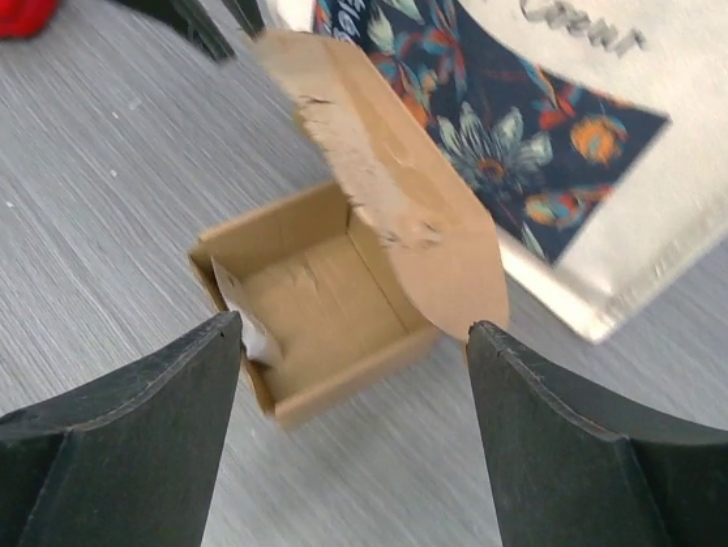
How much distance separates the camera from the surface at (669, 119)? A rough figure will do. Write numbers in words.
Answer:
twenty-two centimetres
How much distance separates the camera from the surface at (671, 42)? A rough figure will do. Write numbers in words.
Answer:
twenty centimetres
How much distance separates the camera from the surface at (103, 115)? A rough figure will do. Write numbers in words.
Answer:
forty centimetres
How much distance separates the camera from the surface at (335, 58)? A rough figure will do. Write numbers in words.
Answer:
twenty-two centimetres
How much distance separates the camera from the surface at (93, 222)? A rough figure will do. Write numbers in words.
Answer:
thirty-six centimetres
